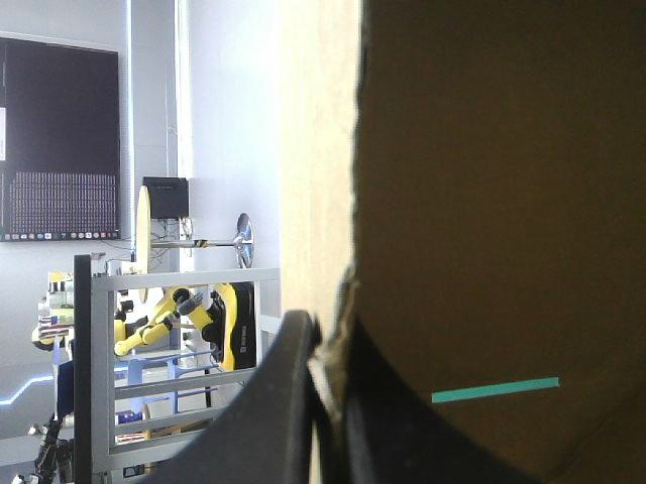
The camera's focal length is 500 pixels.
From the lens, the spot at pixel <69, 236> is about 415 cm away.
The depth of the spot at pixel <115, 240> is 430 cm.
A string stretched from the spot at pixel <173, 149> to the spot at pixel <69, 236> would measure 114 cm.
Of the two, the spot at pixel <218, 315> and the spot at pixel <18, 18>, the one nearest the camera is the spot at pixel <218, 315>.
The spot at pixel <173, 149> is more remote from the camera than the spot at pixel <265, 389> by 445 cm.
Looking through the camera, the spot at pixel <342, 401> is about 8 cm away.
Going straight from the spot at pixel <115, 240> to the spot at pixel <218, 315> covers 226 cm.
